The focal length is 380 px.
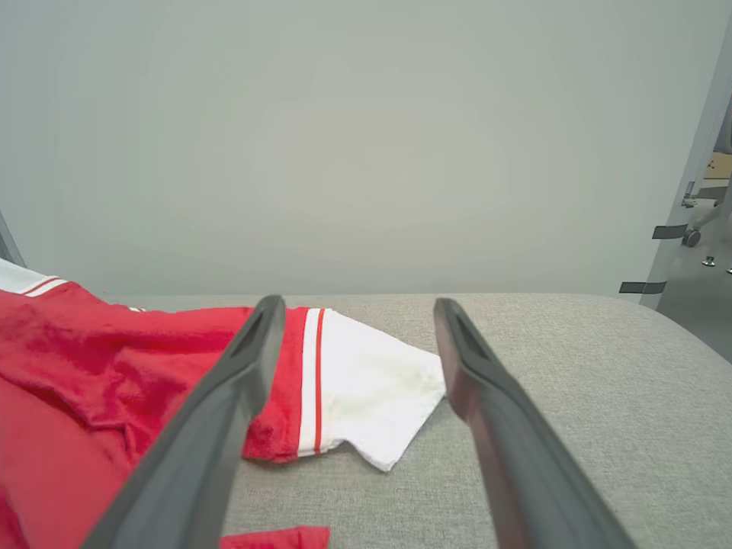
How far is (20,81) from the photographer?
0.550 meters

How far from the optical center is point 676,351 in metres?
0.349

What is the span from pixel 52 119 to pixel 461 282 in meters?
0.728

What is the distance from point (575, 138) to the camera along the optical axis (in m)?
0.500

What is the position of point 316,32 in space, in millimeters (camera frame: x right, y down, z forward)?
(-63, -312, 473)

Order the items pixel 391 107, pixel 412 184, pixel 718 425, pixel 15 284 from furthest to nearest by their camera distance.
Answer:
pixel 412 184
pixel 391 107
pixel 15 284
pixel 718 425

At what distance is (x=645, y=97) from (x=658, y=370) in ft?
1.134

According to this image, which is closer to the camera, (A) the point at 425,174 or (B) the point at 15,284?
(B) the point at 15,284

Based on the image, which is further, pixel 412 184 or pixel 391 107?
pixel 412 184

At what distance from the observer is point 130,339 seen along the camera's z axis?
0.815 ft

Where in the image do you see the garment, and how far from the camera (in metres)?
(73, 358), 0.243 metres

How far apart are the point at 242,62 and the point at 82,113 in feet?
0.966

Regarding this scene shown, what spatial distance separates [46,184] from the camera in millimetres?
634

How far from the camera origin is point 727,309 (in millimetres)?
1130

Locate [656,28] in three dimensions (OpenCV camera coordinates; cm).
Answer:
(33.2, -28.1, 42.6)

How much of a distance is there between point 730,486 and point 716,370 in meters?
0.141

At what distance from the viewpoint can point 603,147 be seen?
501mm

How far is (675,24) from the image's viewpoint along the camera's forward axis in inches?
16.59
